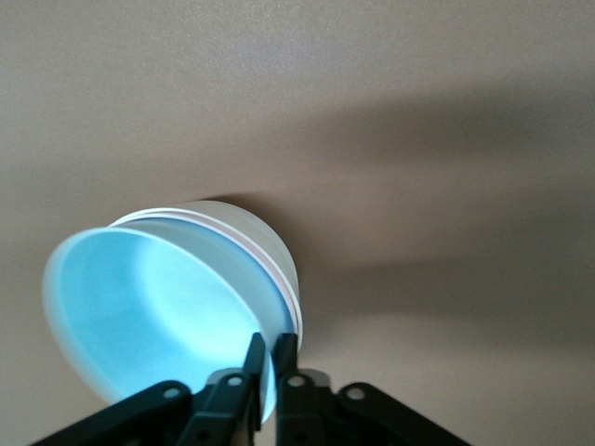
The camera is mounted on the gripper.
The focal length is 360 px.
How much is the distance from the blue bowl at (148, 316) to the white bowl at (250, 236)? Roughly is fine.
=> 0.09 m
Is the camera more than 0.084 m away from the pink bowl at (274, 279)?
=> Yes
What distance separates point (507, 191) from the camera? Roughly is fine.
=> 0.18 m
